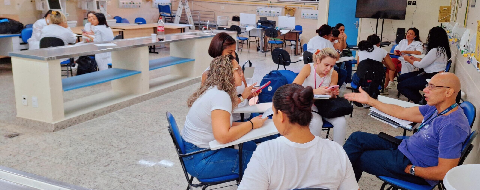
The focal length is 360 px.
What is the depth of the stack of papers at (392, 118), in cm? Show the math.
Edge pixels: (369, 109), (409, 124)
Physical size ≈ 28.1 cm
Size in the image = sqrt((409 - 369)^2 + (124 - 109)^2) = 43 px
Distance = focal length * physical size / size in the image = 360 * 28.1 / 43 = 235.3 cm
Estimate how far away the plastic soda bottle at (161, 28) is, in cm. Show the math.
Edge pixels: (160, 16), (160, 41)
Physical size ≈ 38.2 cm
Size in the image = 41 - 16 = 25 px
Distance = focal length * physical size / size in the image = 360 * 38.2 / 25 = 550.1 cm
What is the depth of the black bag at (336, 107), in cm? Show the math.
Edge pixels: (317, 112), (353, 107)
Physical size ≈ 28.6 cm
Size in the image = sqrt((353 - 317)^2 + (112 - 107)^2) = 36 px
Distance = focal length * physical size / size in the image = 360 * 28.6 / 36 = 286.0 cm
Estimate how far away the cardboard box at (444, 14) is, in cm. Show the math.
Edge pixels: (444, 6), (444, 22)
Physical size ≈ 28.8 cm
Size in the image = 22 - 6 = 16 px
Distance = focal length * physical size / size in the image = 360 * 28.8 / 16 = 648.0 cm
